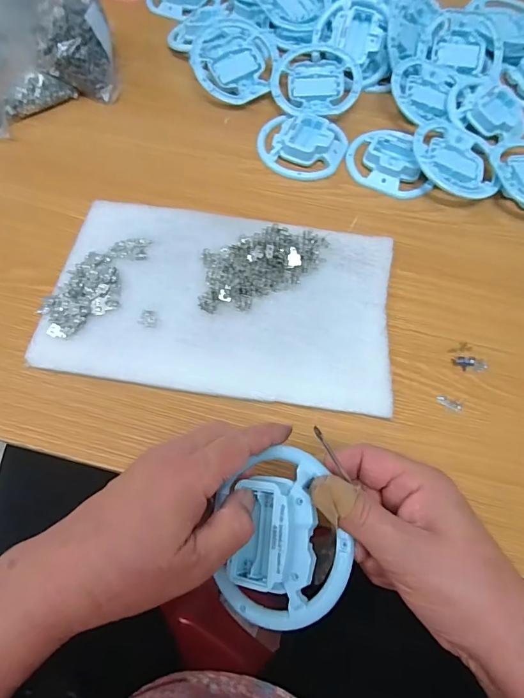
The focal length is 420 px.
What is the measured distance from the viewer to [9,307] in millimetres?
379

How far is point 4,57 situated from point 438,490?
62.4cm

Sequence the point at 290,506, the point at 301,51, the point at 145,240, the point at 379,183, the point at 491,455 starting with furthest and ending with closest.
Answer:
1. the point at 301,51
2. the point at 379,183
3. the point at 145,240
4. the point at 491,455
5. the point at 290,506

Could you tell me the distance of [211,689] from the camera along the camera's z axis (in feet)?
1.170

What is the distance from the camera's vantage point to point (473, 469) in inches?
13.36

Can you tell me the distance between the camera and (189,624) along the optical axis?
0.490 meters

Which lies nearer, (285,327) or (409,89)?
(285,327)

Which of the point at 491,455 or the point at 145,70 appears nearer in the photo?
the point at 491,455

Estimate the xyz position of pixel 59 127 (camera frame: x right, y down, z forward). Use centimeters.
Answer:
(-23.9, -26.1, 49.2)

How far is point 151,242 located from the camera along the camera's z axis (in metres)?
0.408

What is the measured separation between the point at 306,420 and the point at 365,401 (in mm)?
51

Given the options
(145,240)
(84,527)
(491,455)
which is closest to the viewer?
(84,527)

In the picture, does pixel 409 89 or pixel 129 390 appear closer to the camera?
pixel 129 390

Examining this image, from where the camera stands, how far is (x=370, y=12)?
19.96 inches

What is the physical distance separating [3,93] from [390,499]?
0.588 metres

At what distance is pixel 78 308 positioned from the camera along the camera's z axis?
0.370 meters

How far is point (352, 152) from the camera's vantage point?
0.484m

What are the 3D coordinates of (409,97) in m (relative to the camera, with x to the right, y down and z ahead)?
(0.176, -0.300, 0.498)

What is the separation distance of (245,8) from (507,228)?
0.470m

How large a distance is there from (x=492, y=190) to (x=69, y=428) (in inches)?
18.97

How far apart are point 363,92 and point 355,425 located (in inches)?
17.14

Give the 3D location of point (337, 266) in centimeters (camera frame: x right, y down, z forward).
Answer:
(7.3, -8.0, 40.3)

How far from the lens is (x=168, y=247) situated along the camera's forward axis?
0.404m
